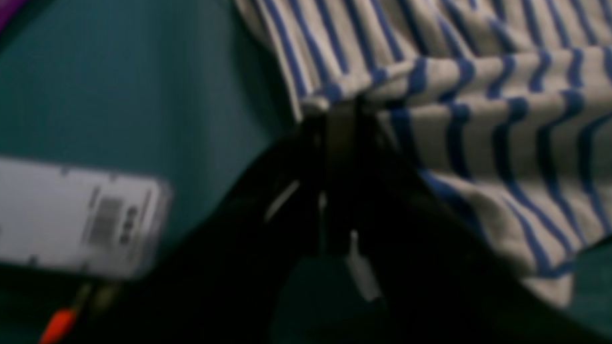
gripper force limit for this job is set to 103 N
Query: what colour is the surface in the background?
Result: it's a dark teal.
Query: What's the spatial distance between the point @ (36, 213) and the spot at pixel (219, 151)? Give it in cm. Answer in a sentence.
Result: The point @ (36, 213) and the spot at pixel (219, 151) are 9.0 centimetres apart.
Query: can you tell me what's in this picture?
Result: a dark gripper is up against some striped fabric over a dark teal surface, with a pale object that has a grey patch off to the left.
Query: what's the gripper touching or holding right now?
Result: it looks to be gripping or touching some striped cloth.
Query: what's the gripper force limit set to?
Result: 103 N
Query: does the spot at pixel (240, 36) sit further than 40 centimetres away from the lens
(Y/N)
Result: N
